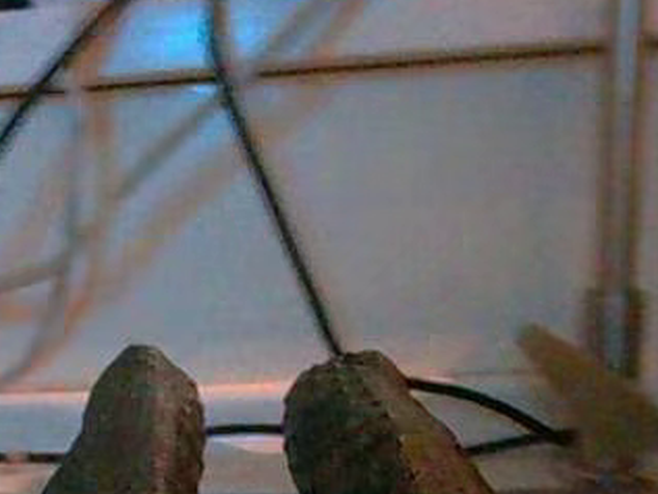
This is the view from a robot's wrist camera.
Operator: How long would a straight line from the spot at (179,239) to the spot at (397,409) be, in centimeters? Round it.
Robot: Close to 34 centimeters.
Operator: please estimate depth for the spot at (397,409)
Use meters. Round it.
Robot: Roughly 0.09 meters.
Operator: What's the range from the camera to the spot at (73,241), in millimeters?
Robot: Around 410 millimeters.
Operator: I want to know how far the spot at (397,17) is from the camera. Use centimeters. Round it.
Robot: Roughly 39 centimeters.
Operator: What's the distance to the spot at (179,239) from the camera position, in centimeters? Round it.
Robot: Maybe 41 centimeters.
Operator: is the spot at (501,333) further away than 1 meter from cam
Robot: no
